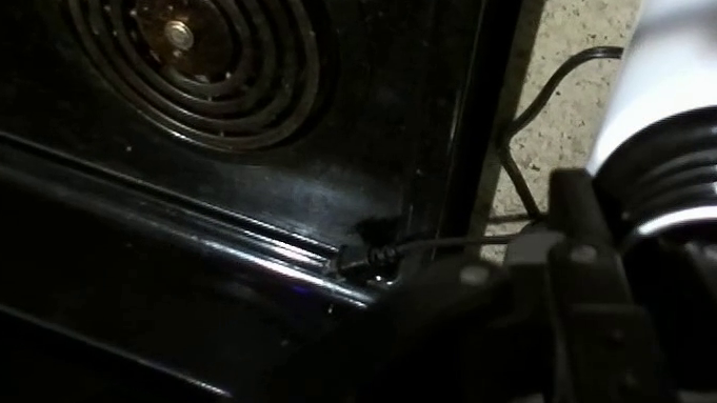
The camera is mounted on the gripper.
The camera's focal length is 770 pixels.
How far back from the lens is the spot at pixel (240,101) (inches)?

About 16.3 in

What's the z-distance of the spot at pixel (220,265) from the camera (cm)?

About 50.0 cm

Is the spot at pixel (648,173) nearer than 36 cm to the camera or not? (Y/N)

Y

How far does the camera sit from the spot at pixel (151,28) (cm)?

About 40.3 cm

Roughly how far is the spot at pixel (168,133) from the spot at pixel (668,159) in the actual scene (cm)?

About 36.3 cm

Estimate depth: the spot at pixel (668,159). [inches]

About 5.6 in

